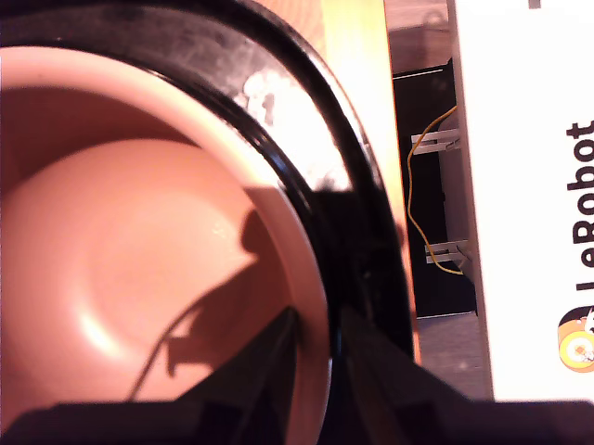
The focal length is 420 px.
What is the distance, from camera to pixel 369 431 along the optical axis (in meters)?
0.097

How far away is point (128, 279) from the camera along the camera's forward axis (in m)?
0.162

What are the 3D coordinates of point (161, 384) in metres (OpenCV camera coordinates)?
(-0.053, 0.063, 0.162)

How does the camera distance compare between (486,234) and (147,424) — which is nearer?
(147,424)

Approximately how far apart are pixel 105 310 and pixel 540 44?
23.7cm

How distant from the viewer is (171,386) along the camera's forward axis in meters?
0.163

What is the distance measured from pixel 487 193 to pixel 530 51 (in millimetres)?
74

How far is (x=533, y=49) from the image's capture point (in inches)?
8.39

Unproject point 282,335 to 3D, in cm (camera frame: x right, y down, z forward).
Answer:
(-0.5, 3.0, 10.9)

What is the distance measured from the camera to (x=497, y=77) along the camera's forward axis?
8.51 inches

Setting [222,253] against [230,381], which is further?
[222,253]

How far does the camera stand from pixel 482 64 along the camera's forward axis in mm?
215

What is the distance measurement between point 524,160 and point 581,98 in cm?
4.1

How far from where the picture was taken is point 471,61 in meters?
0.215

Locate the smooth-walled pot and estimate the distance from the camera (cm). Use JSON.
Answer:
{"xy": [139, 278], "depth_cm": 16.2}

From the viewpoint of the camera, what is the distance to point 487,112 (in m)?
0.219

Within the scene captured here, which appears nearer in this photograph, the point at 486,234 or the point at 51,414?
the point at 51,414
